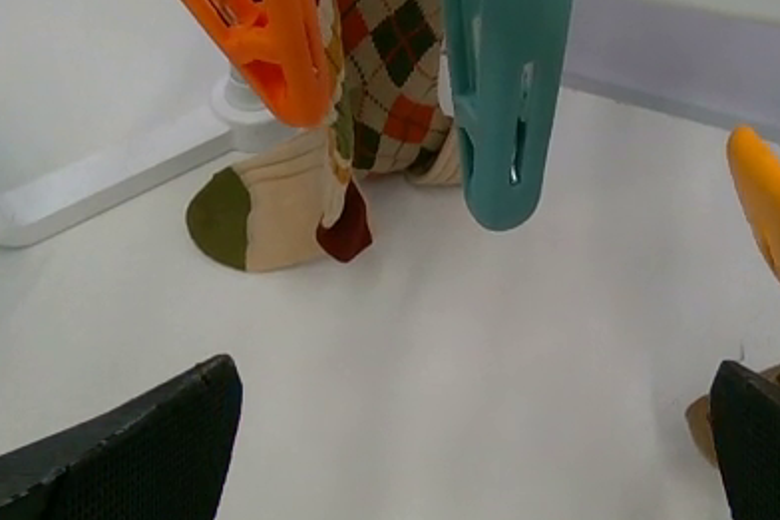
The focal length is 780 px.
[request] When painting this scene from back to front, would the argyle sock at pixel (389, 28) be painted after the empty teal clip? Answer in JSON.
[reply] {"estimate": "no"}
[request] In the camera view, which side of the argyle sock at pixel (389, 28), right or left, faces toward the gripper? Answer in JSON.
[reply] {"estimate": "right"}
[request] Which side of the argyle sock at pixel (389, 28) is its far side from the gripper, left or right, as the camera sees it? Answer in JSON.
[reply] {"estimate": "left"}
